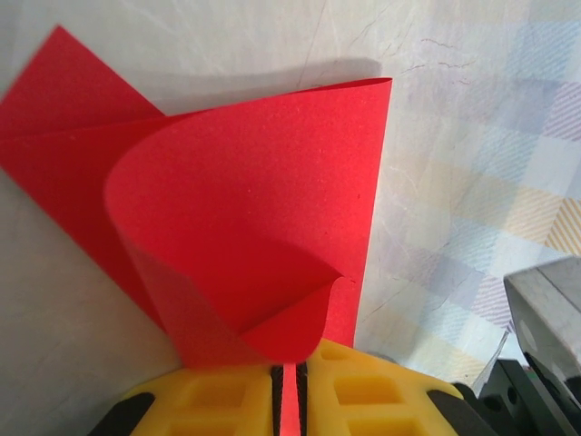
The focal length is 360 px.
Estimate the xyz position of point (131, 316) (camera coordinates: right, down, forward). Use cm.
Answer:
(-2.6, 1.7, 6.0)

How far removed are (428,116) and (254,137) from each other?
71 millimetres

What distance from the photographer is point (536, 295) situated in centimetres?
10.5

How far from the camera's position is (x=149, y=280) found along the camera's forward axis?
0.203 feet

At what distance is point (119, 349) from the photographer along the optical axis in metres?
0.061

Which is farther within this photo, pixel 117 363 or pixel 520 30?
pixel 520 30

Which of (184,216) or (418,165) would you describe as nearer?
(184,216)

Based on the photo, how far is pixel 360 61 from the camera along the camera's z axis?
80 mm

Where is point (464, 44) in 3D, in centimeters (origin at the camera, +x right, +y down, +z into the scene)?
(5.8, -5.6, 11.4)

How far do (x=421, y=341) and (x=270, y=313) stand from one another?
153 mm

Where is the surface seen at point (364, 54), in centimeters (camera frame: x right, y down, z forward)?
(1.8, -3.7, 8.0)

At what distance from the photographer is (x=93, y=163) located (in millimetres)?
48

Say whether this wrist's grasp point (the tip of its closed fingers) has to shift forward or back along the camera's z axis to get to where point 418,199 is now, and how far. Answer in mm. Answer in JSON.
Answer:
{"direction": "forward", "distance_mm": 38}

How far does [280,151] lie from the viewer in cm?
7.3

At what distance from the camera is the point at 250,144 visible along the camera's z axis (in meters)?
0.068

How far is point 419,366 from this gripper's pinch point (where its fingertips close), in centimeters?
17.3

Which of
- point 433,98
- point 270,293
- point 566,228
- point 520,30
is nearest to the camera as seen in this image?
point 270,293

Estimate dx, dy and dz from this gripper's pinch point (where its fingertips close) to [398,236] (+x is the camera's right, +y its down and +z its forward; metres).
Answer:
(0.040, -0.029, 0.036)

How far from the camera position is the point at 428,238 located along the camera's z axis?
155 millimetres

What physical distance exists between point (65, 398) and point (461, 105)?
0.142 metres

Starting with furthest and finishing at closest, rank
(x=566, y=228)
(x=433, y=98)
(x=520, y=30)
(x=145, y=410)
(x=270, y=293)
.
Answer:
(x=566, y=228) → (x=520, y=30) → (x=433, y=98) → (x=270, y=293) → (x=145, y=410)

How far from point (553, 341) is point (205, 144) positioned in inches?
4.17

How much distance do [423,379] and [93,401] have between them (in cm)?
5.9

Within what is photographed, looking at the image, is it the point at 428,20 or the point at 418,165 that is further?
the point at 418,165

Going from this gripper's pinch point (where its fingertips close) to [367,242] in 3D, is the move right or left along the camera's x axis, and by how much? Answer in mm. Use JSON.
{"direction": "right", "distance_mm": 25}

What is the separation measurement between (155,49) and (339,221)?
0.063 metres

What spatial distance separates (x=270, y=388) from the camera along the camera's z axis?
0.065m
